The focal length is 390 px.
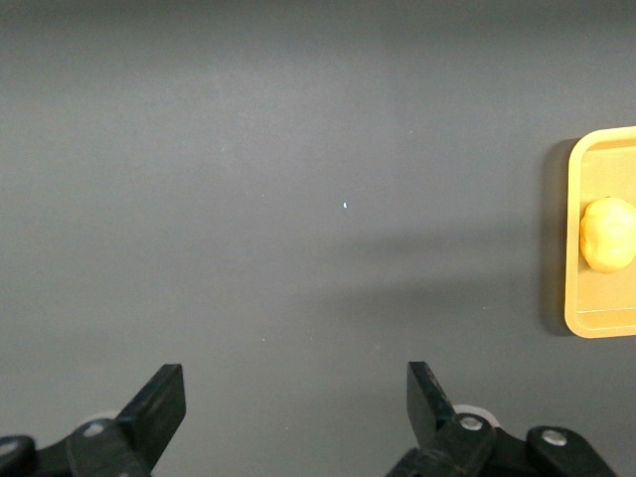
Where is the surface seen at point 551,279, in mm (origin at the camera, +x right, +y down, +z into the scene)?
(310, 50, 515)

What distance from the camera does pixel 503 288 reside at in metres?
0.520

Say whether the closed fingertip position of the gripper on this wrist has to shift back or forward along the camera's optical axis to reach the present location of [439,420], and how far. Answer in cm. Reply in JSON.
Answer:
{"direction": "back", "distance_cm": 5.0}

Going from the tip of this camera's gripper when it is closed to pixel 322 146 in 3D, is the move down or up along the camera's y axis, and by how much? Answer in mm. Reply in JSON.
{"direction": "up", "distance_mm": 184}

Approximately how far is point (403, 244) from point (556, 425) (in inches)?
14.12

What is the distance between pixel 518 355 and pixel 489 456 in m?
0.513

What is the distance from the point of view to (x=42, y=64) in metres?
0.478

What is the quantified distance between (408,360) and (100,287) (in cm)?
44.6

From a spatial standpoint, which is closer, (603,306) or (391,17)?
(391,17)

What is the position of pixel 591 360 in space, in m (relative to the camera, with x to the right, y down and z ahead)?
(0.381, 0.165, 0.537)

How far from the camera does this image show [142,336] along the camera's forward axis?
0.549 meters

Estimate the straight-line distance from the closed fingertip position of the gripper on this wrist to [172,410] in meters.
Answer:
0.050

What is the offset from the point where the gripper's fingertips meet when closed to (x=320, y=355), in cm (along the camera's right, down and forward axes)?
(0.9, 9.8, 38.3)

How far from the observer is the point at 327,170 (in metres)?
0.495

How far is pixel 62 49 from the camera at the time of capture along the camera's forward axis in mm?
474

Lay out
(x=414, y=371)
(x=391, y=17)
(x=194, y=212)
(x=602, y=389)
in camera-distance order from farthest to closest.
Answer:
(x=602, y=389) → (x=194, y=212) → (x=391, y=17) → (x=414, y=371)

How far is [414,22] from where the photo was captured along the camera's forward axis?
1.501ft

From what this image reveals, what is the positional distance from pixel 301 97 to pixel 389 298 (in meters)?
0.287

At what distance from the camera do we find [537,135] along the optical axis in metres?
0.479

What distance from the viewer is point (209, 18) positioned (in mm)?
463

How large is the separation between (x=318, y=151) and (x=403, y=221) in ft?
0.469

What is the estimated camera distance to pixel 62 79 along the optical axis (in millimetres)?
481

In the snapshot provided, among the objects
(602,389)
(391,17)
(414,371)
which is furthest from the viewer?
(602,389)

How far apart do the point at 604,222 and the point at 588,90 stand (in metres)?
0.162

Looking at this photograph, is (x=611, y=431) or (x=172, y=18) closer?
(x=172, y=18)

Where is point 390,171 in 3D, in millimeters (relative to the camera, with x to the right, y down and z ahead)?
(88, -91, 493)

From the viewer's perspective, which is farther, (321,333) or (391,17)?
(321,333)
